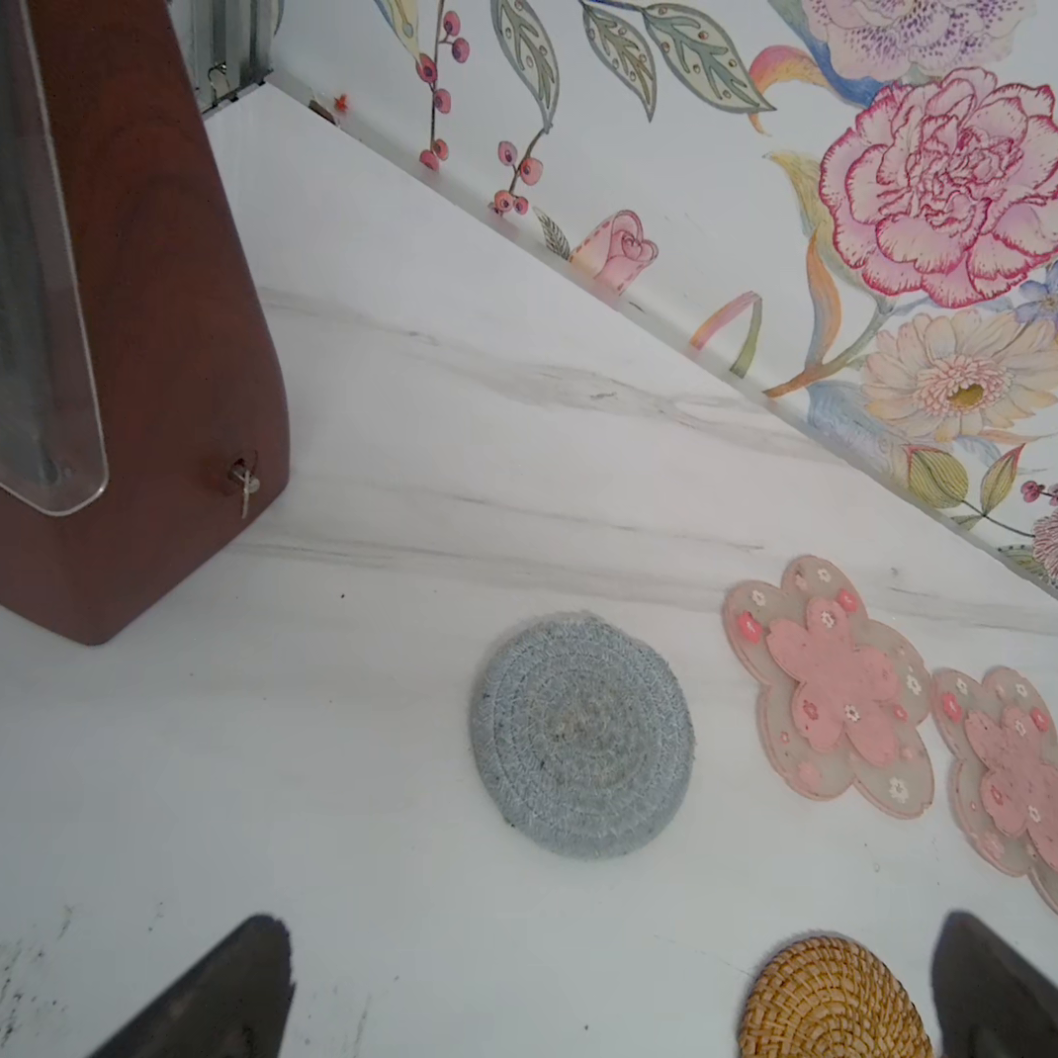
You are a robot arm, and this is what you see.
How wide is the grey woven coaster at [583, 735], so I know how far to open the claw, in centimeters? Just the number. 10.8
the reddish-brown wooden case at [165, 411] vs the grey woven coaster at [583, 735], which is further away grey woven coaster
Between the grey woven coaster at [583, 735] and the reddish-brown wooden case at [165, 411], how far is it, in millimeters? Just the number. 194
